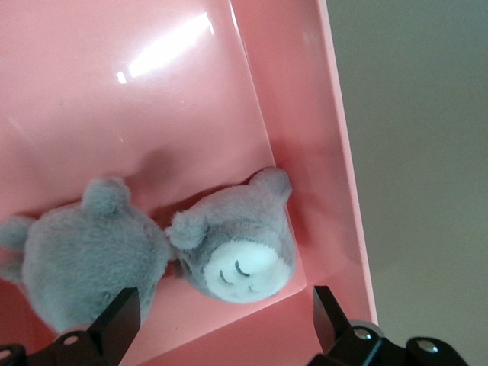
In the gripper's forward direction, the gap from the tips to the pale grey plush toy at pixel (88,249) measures 8 millimetres.
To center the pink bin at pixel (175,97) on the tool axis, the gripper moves 37 millimetres left and 114 millimetres up.
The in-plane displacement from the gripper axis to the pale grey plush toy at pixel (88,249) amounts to 79 millimetres left and 21 millimetres up.
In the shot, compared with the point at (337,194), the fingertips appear lower.
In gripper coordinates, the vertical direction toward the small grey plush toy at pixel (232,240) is up.
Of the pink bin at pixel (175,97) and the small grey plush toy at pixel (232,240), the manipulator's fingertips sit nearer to the small grey plush toy.
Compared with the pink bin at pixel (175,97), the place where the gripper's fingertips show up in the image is lower.
